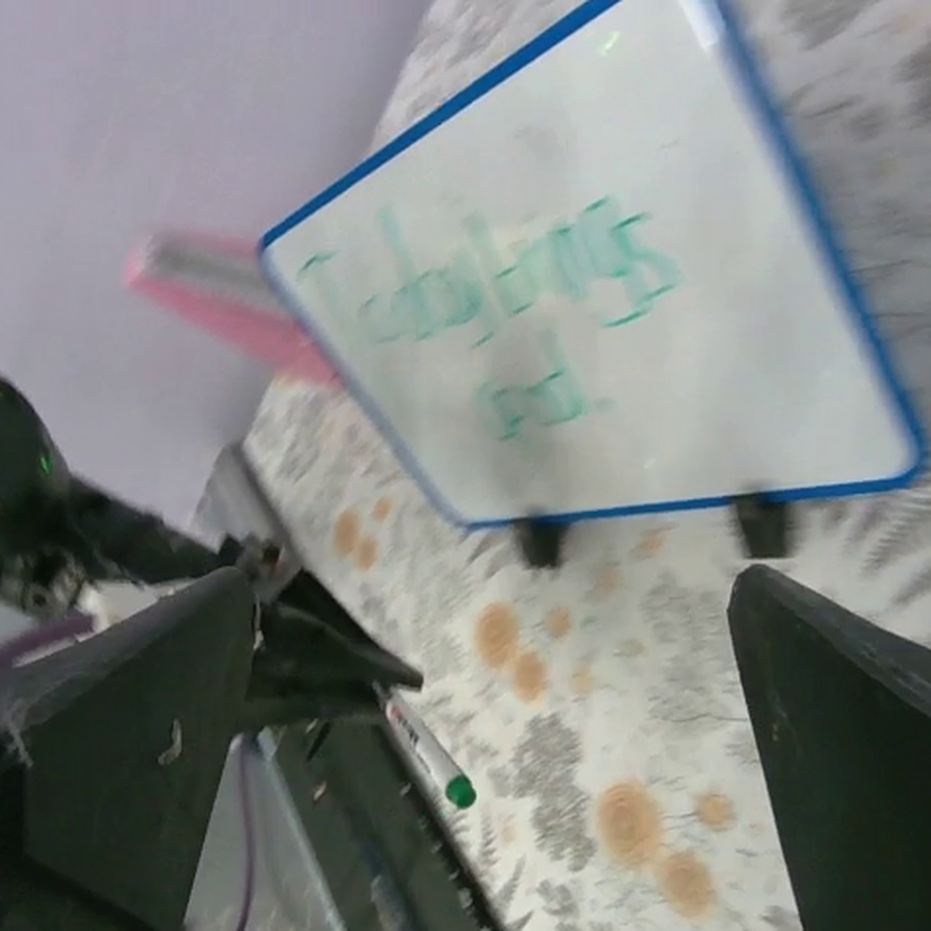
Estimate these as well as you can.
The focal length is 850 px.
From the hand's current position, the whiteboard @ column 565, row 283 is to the right.
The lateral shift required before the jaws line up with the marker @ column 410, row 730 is 4 centimeters to the left.
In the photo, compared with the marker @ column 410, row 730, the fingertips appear higher.
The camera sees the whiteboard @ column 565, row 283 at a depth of 36 centimeters.
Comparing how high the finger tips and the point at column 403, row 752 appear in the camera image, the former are higher.
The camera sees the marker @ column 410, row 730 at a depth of 44 centimeters.
